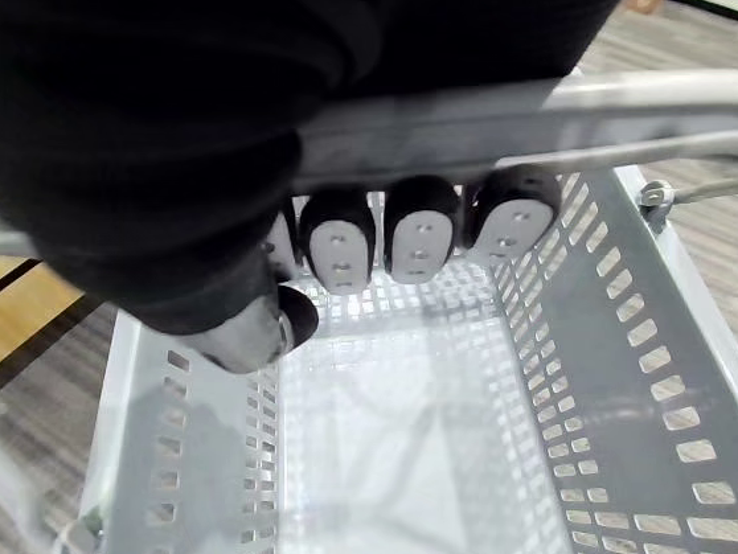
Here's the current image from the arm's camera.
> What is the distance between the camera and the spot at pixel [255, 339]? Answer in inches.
3.5 inches.
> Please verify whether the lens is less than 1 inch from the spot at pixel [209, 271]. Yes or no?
No.
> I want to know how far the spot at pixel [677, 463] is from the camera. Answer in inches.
6.8 inches.
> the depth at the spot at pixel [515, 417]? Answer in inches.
12.8 inches.
